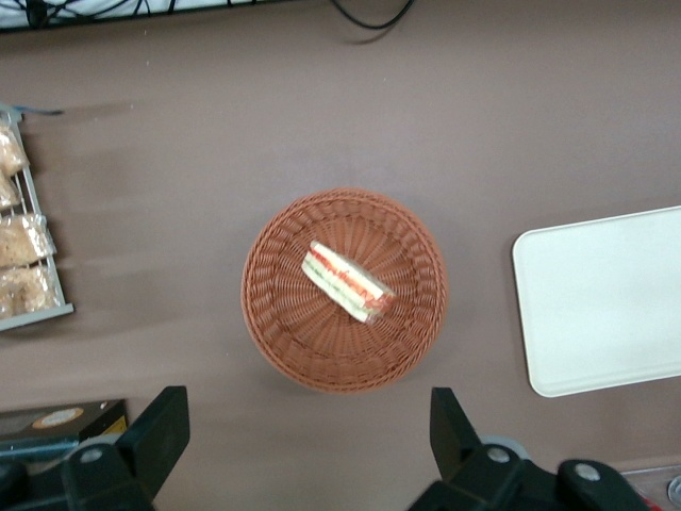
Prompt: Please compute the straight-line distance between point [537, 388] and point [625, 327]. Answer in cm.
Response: Best guess: 16.8 cm.

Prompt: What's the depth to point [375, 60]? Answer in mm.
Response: The camera is 619 mm from point [375, 60].

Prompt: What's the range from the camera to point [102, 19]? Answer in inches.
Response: 23.9 in or so.

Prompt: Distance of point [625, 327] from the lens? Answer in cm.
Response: Close to 64.9 cm.

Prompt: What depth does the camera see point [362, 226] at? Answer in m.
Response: 0.619 m, roughly.

